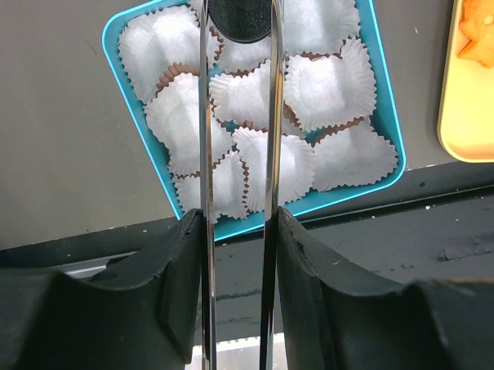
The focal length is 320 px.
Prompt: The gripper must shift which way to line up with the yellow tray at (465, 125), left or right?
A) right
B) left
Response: A)

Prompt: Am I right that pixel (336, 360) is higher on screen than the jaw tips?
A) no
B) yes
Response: A)

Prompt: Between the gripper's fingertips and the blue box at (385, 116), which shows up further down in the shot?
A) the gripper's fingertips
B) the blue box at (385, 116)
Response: A)

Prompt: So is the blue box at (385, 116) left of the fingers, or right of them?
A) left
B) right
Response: B)

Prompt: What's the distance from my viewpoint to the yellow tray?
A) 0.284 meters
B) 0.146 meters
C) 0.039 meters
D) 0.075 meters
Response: A)

